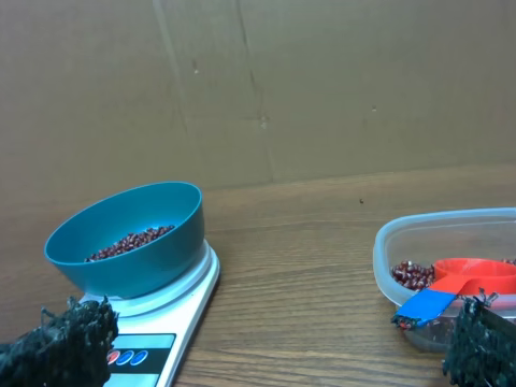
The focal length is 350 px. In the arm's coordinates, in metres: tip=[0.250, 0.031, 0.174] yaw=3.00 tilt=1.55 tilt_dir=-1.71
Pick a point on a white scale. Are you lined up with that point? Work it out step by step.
White scale: at (159, 316)
Going straight down, the gripper lands: below the image
Gap right in the image ≈ -0.159 m
Gap up in the image ≈ 0.185 m
Image right, in the arm's axes = (cos(yaw), sin(yaw)) = (cos(3.00), sin(3.00)) = (-0.990, 0.141)
Image up, in the arm's axes = (-sin(yaw), cos(yaw)) = (-0.141, -0.990)
Move = gap right * image right + gap up * image up = -0.159 * (-0.990, 0.141) + 0.185 * (-0.141, -0.990) = (0.131, -0.206) m
New position = tip + move = (0.250, 0.031) + (0.131, -0.206) = (0.381, -0.175) m
Distance to move = sqrt(0.131^2 + (-0.206)^2) = 0.244 m
Lined up (within 0.02 m)? 0.244 >= 0.02, so no
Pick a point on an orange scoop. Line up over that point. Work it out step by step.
Orange scoop: at (468, 278)
Going straight down, the gripper lands: below the image
Gap right in the image ≈ 0.113 m
Gap up in the image ≈ 0.130 m
Image right, in the arm's axes = (cos(yaw), sin(yaw)) = (cos(3.00), sin(3.00)) = (-0.990, 0.141)
Image up, in the arm's axes = (-sin(yaw), cos(yaw)) = (-0.141, -0.990)
Move = gap right * image right + gap up * image up = 0.113 * (-0.990, 0.141) + 0.130 * (-0.141, -0.990) = (-0.130, -0.113) m
New position = tip + move = (0.250, 0.031) + (-0.130, -0.113) = (0.120, -0.082) m
Distance to move = sqrt((-0.130)^2 + (-0.113)^2) = 0.172 m
Lined up before moving (within 0.02 m)? 0.172 >= 0.02, so no
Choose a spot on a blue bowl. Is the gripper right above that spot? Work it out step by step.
Blue bowl: at (157, 204)
Going straight down, the gripper lands: below the image
Gap right in the image ≈ -0.194 m
Gap up in the image ≈ 0.332 m
Image right, in the arm's axes = (cos(yaw), sin(yaw)) = (cos(3.00), sin(3.00)) = (-0.990, 0.141)
Image up, in the arm's axes = (-sin(yaw), cos(yaw)) = (-0.141, -0.990)
Move = gap right * image right + gap up * image up = -0.194 * (-0.990, 0.141) + 0.332 * (-0.141, -0.990) = (0.145, -0.356) m
New position = tip + move = (0.250, 0.031) + (0.145, -0.356) = (0.395, -0.325) m
Distance to move = sqrt(0.145^2 + (-0.356)^2) = 0.384 m
Lined up (within 0.02 m)? 0.384 >= 0.02, so no
